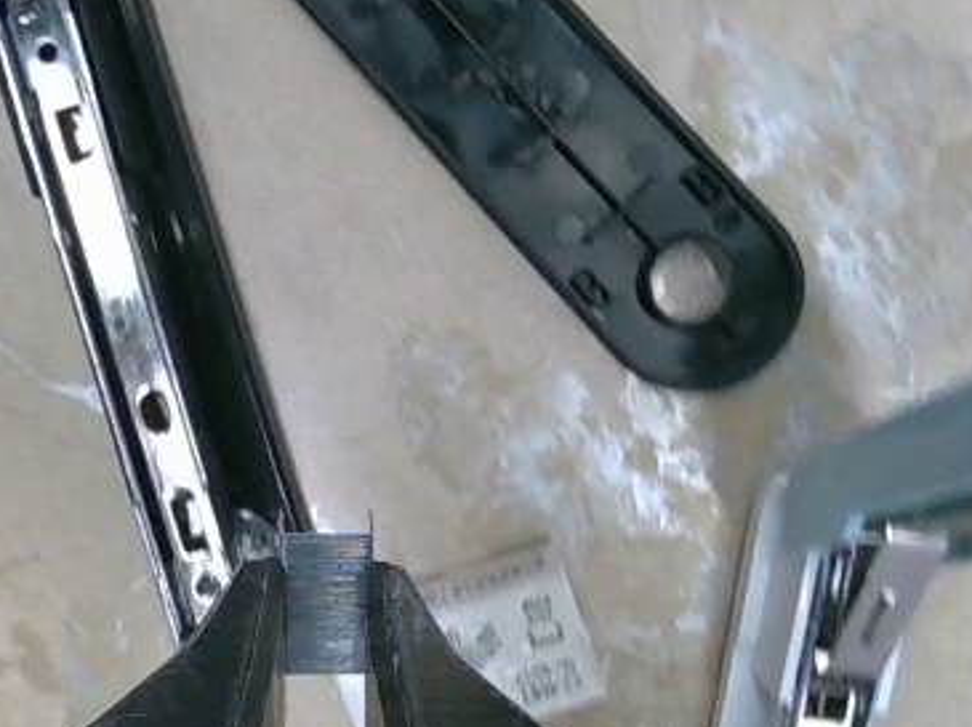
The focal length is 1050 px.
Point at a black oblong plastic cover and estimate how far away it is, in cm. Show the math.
Pixel: (557, 137)
Edges: (426, 140), (574, 2)
Size in the image = sqrt((574 - 426)^2 + (140 - 2)^2) = 202 px
Actual size ≈ 3.9 cm
Depth = focal length * actual size / size in the image = 1050 * 3.9 / 202 = 20.3 cm
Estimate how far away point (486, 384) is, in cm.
22.8
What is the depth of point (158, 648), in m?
0.25
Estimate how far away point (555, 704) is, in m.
0.23
